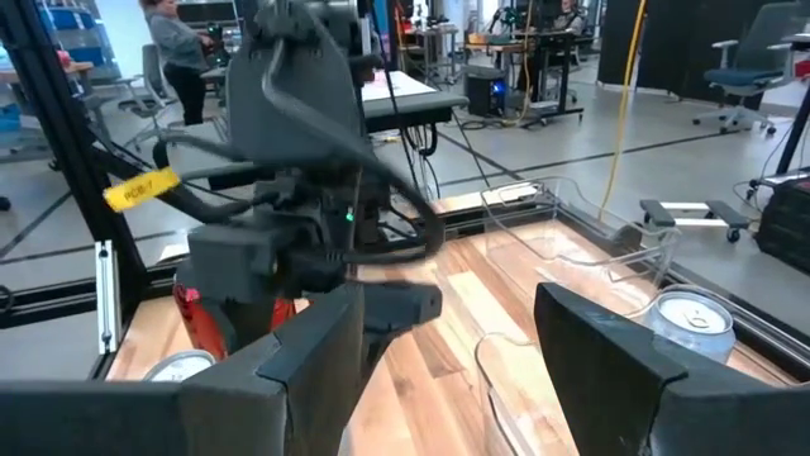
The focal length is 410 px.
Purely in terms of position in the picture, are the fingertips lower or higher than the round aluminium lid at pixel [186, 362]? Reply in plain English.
In the picture, the fingertips appear higher than the round aluminium lid at pixel [186, 362].
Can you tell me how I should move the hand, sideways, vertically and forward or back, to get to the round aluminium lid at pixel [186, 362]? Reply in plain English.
192 millimetres left, 160 millimetres down and 175 millimetres forward to reach the round aluminium lid at pixel [186, 362].
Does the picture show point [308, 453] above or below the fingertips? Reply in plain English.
In the picture, point [308, 453] is below the fingertips.
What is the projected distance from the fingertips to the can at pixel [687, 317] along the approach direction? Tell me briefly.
About 204 millimetres along the axis.
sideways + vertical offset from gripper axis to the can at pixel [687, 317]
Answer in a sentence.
To line the gripper up with the can at pixel [687, 317] in its own frame, it should move 224 millimetres right and 134 millimetres down.
